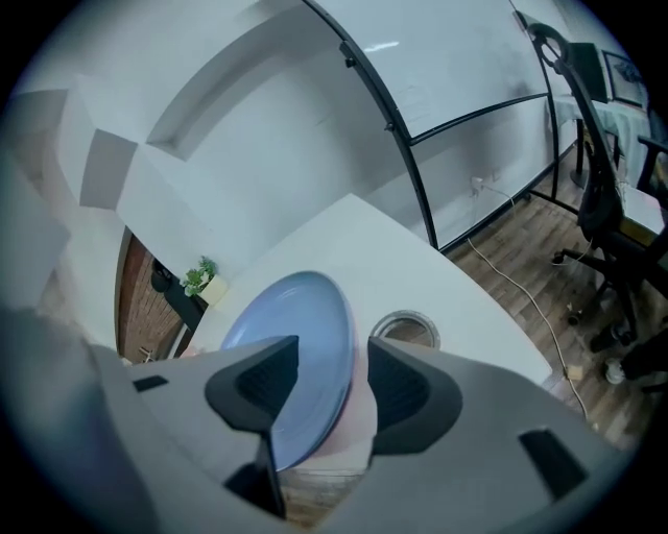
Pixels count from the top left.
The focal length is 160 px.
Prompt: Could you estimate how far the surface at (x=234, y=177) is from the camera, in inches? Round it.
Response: Roughly 23 in.

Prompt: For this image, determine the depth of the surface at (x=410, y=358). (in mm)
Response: Roughly 71 mm.

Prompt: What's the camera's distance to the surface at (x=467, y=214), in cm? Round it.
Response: Roughly 81 cm.

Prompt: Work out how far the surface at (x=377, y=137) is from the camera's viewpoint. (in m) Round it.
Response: Roughly 0.57 m.

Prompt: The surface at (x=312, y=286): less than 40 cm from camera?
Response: Yep.

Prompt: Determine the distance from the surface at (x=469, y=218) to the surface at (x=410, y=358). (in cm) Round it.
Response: Roughly 119 cm.

